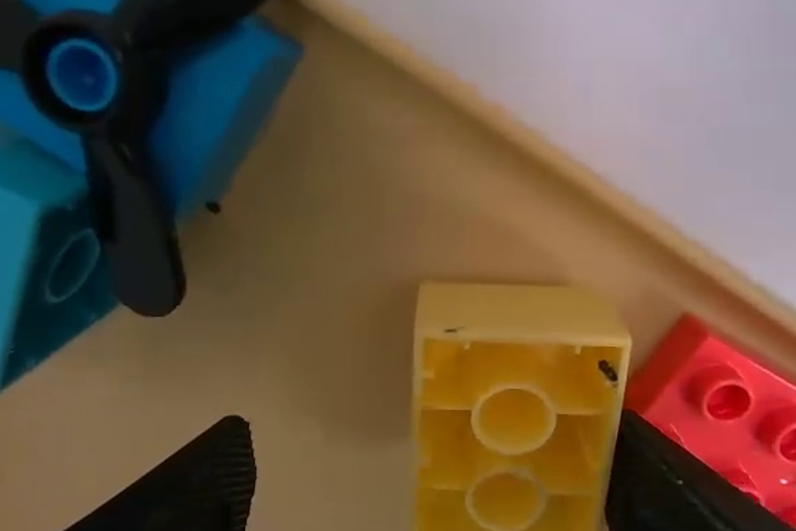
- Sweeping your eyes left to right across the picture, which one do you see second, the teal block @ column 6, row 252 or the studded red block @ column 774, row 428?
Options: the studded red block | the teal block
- the studded red block
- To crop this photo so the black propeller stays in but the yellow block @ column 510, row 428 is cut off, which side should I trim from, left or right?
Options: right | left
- right
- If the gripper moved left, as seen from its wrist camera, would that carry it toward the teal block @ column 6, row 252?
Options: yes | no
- yes
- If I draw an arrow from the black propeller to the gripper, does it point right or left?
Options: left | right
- right
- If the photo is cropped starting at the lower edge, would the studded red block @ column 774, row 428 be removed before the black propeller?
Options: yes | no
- yes
